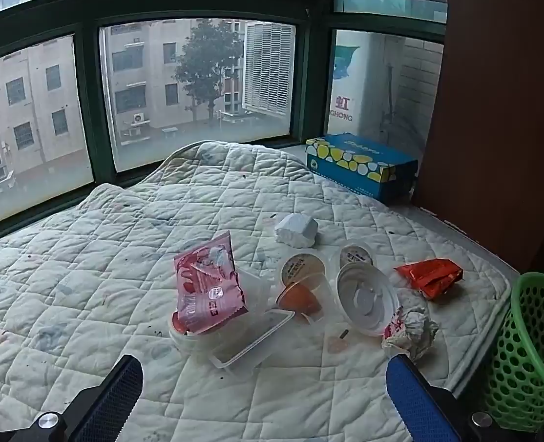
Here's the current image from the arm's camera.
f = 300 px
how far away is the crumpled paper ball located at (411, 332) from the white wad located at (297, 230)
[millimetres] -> The distance separating the white wad located at (297, 230) and the crumpled paper ball located at (411, 332) is roughly 227 mm.
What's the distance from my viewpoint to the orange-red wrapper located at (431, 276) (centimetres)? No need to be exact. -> The depth of the orange-red wrapper located at (431, 276) is 37 cm.
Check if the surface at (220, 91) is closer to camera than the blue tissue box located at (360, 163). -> No
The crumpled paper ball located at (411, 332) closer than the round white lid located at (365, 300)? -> Yes
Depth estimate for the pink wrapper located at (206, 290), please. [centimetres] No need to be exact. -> The camera sees the pink wrapper located at (206, 290) at a depth of 30 cm.
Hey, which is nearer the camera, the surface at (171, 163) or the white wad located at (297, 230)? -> Comparing how far the surface at (171, 163) and the white wad located at (297, 230) are from the camera, the nearer is the white wad located at (297, 230).
